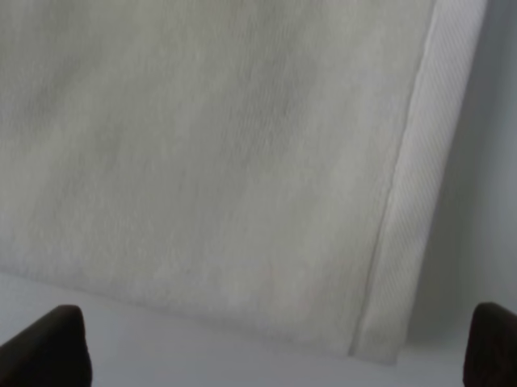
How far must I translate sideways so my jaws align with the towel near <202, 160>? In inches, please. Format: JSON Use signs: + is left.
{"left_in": 1.1}
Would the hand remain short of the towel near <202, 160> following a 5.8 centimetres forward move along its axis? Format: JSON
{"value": true}
